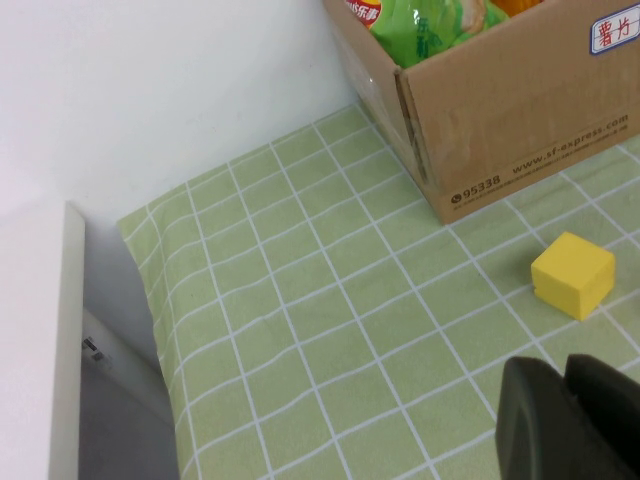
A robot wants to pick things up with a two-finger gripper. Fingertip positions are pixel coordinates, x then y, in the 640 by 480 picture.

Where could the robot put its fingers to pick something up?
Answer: [[544, 244], [626, 312]]

